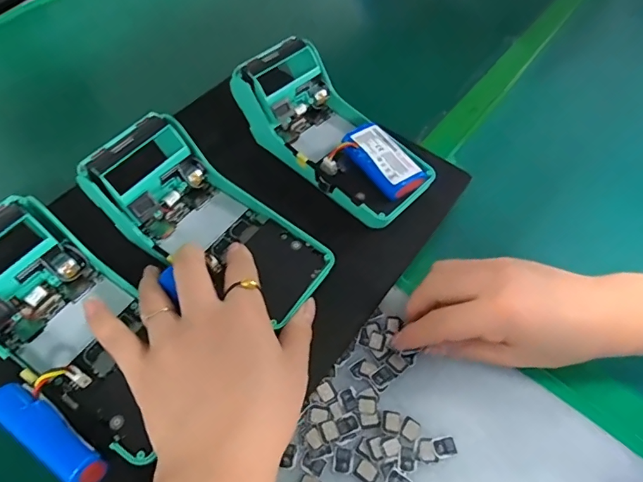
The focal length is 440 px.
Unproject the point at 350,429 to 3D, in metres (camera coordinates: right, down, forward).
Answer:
(0.019, 0.122, 0.289)

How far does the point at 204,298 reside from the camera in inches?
10.15

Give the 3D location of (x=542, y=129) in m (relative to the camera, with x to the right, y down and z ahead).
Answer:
(0.469, -0.235, 0.940)

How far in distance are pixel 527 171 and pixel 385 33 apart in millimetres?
829

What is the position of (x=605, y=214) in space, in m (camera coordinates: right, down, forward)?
(0.640, -0.061, 0.998)

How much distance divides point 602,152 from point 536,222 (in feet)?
0.74

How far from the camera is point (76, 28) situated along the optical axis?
0.80 metres

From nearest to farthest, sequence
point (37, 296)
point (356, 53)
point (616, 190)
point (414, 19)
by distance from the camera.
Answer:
1. point (37, 296)
2. point (616, 190)
3. point (414, 19)
4. point (356, 53)

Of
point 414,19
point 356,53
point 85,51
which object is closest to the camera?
point 85,51

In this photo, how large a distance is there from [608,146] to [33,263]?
1.01 metres

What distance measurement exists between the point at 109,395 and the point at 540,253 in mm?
1084

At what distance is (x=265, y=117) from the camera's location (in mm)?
356

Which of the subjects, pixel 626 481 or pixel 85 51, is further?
pixel 85 51

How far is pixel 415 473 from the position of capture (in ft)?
0.91

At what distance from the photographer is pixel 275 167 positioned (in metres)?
0.37

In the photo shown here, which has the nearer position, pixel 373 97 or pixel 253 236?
pixel 253 236

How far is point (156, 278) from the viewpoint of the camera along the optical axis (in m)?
0.28

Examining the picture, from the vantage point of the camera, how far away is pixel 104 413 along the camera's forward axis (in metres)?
0.25

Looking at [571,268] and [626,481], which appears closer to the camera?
[626,481]

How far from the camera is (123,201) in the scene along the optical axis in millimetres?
292

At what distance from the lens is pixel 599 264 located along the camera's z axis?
1.06m

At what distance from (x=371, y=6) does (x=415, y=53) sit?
22.6 centimetres

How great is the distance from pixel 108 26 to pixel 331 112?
65.4 centimetres
